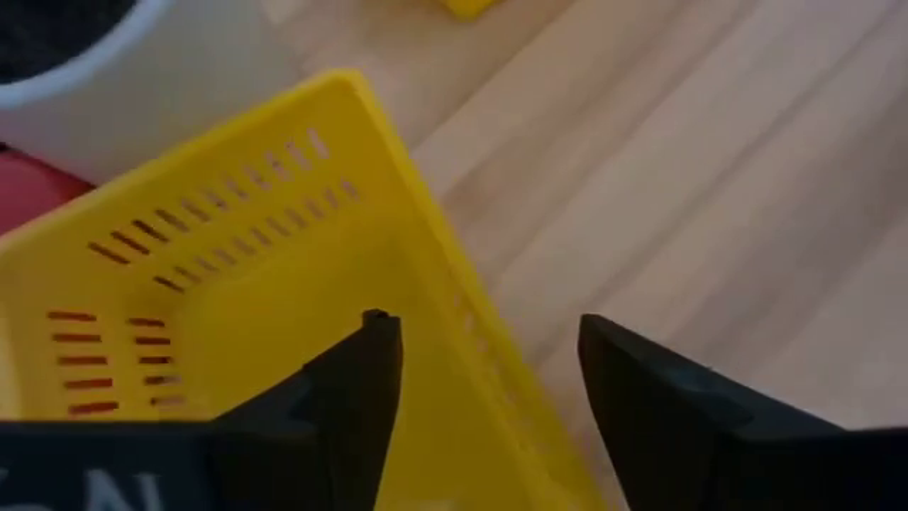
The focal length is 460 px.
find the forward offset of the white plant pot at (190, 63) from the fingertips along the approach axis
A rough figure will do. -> 5 centimeters
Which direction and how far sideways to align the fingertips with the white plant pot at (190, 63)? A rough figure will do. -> left: 9 centimeters
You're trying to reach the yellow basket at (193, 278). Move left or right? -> left
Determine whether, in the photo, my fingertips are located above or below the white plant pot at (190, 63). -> below
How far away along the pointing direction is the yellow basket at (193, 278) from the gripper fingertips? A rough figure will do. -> 5 centimeters
